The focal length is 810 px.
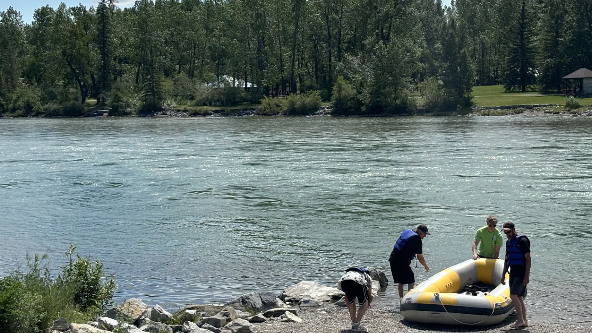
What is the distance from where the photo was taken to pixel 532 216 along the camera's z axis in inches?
996

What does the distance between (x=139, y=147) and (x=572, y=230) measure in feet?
121

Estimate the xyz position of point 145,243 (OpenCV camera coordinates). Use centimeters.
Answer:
(-422, 215, 2306)

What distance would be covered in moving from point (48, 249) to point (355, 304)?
1198cm

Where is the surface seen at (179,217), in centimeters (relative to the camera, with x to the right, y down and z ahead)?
(-389, 170, 2749)

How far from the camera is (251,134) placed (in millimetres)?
63137

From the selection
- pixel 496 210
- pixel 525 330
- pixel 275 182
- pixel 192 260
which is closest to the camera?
pixel 525 330

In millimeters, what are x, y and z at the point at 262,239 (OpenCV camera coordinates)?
(-941, 2079, 23114)

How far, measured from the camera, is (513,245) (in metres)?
13.3

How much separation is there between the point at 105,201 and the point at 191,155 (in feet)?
53.7

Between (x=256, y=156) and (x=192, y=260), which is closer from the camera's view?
(x=192, y=260)

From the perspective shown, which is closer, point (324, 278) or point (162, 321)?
point (162, 321)

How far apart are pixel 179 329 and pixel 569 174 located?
25.7 meters

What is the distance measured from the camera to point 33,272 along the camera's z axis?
14275 millimetres

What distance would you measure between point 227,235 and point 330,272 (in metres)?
5.95

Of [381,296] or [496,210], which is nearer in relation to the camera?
[381,296]

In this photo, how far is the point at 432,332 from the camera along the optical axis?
1318cm

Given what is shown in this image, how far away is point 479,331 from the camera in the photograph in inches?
521

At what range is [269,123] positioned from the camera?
76.6 meters

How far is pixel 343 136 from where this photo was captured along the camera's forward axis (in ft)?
192

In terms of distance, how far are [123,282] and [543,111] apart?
63.8m

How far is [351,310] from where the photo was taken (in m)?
13.3

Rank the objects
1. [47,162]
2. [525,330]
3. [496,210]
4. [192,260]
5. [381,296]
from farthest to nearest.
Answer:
[47,162]
[496,210]
[192,260]
[381,296]
[525,330]
